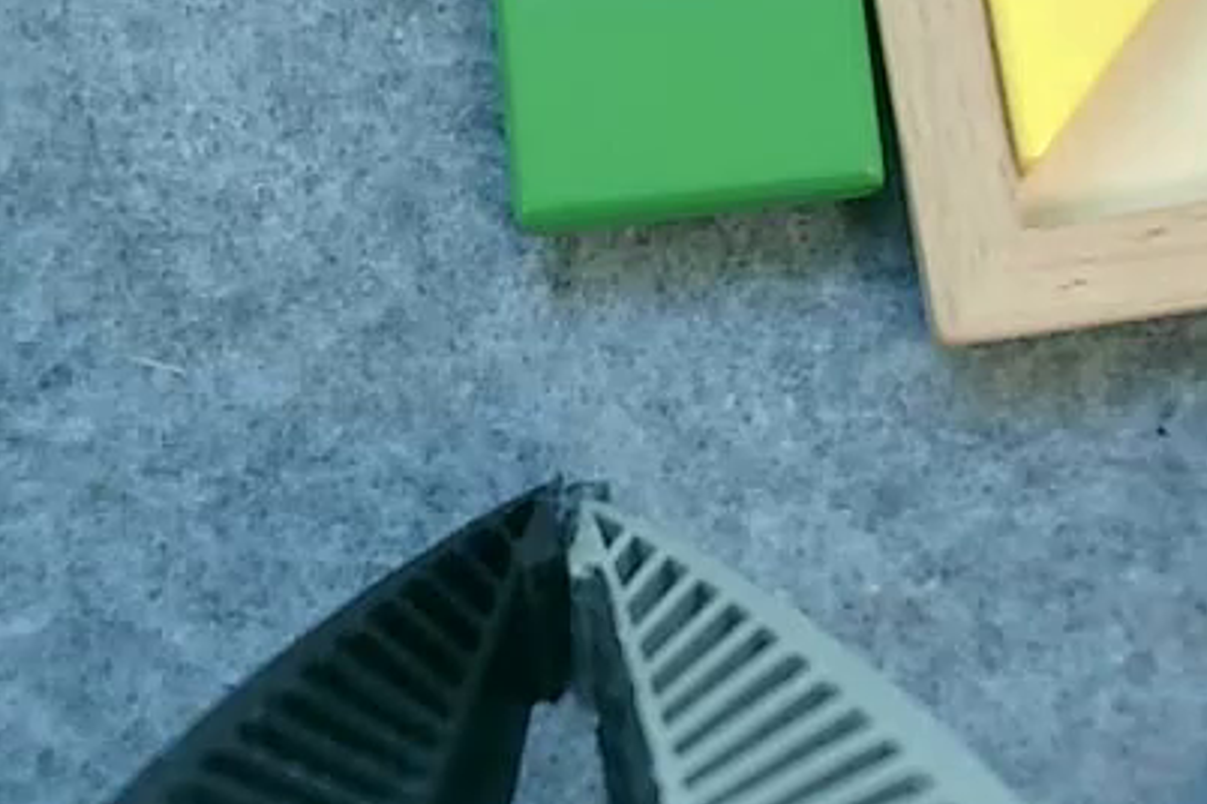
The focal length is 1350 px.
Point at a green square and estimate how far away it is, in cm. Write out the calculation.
Location: (686, 31)
Endpoints: (495, 52), (862, 8)
Apparent size = √((862 - 495)² + (52 - 8)²) = 370 px
True size ≈ 3.4 cm
Distance = focal length × true size / apparent size = 1350 × 3.4 / 370 = 12.4 cm
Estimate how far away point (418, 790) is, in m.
0.09
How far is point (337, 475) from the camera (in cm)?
13.4
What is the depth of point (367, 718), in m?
0.10
